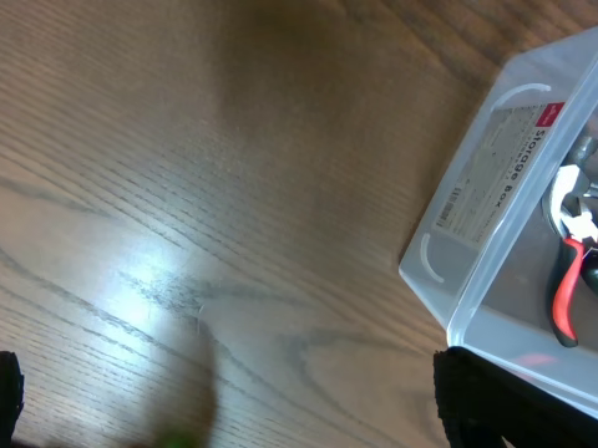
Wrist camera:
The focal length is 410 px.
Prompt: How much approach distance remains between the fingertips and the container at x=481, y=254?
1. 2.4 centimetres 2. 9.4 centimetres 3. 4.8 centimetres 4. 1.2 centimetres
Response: 2

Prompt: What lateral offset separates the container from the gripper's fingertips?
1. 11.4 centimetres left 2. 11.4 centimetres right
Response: 2

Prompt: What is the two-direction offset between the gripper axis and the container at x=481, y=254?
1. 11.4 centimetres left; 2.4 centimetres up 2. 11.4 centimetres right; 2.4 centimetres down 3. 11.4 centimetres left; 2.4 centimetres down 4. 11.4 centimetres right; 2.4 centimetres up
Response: 2

